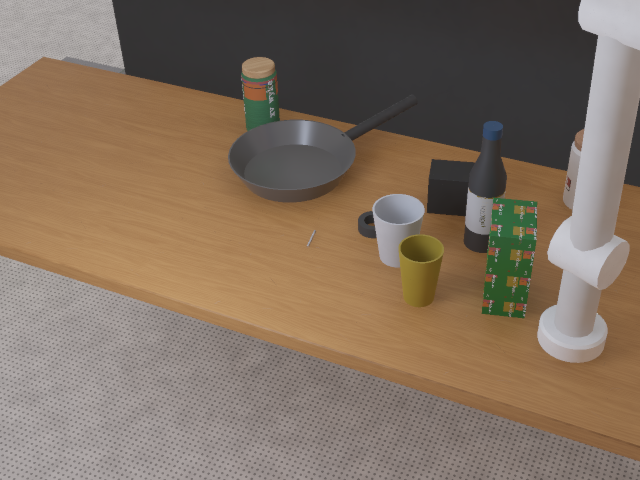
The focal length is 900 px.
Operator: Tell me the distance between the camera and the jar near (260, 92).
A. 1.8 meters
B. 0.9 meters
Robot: A
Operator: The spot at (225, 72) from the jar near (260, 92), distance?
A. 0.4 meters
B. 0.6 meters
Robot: B
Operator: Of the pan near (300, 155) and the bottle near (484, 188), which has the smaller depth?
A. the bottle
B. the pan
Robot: A
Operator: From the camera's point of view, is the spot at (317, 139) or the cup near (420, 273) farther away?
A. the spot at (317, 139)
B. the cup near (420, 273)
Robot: A
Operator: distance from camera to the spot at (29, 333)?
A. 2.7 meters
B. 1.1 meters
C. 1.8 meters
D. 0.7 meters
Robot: A
